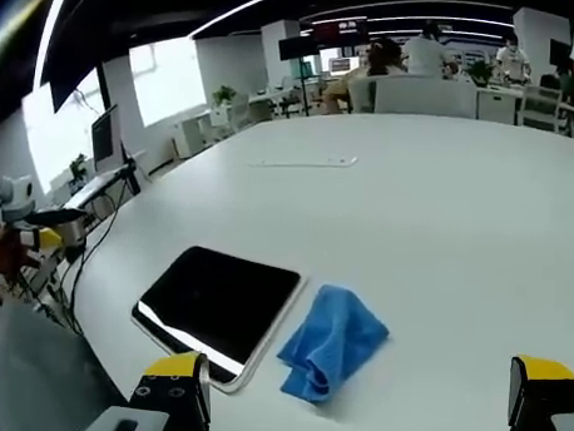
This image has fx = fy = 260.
Operator: What's the depth of the point at (x=382, y=152) in this frame in cm? Leave out the unit.
Robot: 59.8
Operator: Let me know the depth of the point at (x=352, y=59). (Unit: cm) Leave out the unit.
Robot: 262.1
Operator: Could you check which is nearer to the camera, the point at (x=427, y=120) or the point at (x=435, y=389)?
Robot: point at (x=435, y=389)
Operator: camera distance: the point at (x=321, y=199) less than the point at (x=371, y=318)? (Y/N)
Robot: N.
Operator: Work out how far the point at (x=177, y=119) is from the camera's viewpoint. (Unit: cm) Leave out the unit.
Robot: 441.8
Operator: Estimate, in the real 3D scene, the distance from the point at (x=352, y=59) to the point at (x=382, y=152). (Unit: cm) Leave out the unit.
Robot: 266.5
